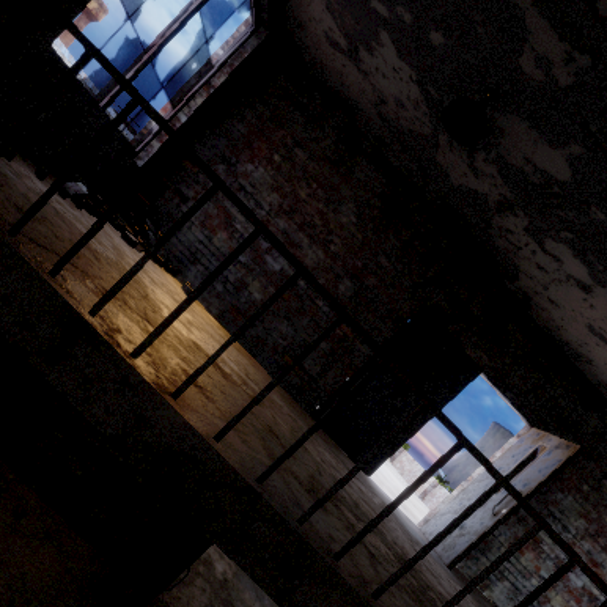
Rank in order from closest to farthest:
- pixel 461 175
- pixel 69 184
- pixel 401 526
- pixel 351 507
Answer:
pixel 351 507 < pixel 69 184 < pixel 401 526 < pixel 461 175

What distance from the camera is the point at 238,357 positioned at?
557cm

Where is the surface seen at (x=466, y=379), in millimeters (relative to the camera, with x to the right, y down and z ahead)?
(2226, 1090, 7006)

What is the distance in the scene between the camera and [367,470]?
22.5 feet

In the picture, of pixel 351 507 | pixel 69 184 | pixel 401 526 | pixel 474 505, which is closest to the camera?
pixel 474 505

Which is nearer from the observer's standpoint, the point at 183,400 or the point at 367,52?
the point at 183,400

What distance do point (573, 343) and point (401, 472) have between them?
13.5m

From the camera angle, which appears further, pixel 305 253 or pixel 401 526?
pixel 305 253

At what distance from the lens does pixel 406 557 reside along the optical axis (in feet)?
13.0

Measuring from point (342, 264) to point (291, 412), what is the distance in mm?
2480

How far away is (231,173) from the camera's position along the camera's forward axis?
7.17 meters

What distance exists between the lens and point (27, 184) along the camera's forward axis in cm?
350

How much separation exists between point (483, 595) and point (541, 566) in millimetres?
1017

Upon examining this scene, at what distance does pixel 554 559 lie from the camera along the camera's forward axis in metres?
7.16

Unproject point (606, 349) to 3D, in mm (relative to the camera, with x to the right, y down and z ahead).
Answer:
(3631, 607, 6305)

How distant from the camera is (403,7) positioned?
478 centimetres

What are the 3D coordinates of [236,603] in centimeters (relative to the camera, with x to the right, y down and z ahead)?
(-122, 549, 845)

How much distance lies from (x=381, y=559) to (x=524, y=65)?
370 centimetres

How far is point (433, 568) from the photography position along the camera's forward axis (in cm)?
477

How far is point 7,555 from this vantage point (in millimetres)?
5199

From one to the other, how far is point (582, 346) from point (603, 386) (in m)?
0.86

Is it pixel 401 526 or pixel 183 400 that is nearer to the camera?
pixel 183 400

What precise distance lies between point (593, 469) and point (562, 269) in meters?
3.40
